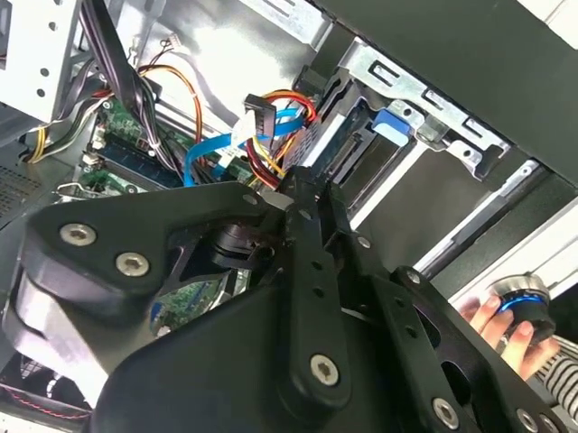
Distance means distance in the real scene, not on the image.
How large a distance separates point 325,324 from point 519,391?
0.174 feet

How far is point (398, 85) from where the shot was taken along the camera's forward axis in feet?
0.456

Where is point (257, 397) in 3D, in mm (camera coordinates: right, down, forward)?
(-5, 31, 60)

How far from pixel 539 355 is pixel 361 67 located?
425 millimetres

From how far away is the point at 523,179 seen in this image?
0.523 ft

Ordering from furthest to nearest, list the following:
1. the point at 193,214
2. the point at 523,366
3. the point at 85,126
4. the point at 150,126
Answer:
the point at 523,366, the point at 85,126, the point at 150,126, the point at 193,214

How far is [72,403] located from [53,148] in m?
0.235

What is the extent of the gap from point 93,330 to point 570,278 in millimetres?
507

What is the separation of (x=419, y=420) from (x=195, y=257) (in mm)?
70

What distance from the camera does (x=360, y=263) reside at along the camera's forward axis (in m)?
0.114

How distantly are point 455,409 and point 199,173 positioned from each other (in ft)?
0.788

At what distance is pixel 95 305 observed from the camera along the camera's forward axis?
64mm

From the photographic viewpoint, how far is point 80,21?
171 millimetres

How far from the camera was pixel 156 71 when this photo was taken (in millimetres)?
297

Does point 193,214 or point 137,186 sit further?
point 137,186

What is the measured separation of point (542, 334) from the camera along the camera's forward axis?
15.35 inches

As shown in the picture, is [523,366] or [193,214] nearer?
[193,214]

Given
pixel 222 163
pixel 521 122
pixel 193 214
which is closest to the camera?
pixel 193 214

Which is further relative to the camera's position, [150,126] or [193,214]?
[150,126]

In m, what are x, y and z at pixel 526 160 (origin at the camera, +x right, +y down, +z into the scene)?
(0.104, -0.024, 0.153)

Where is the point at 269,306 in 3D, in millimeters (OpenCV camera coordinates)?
(-4, 21, 81)

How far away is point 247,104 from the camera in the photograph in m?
0.168

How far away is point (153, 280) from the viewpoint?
6.8cm
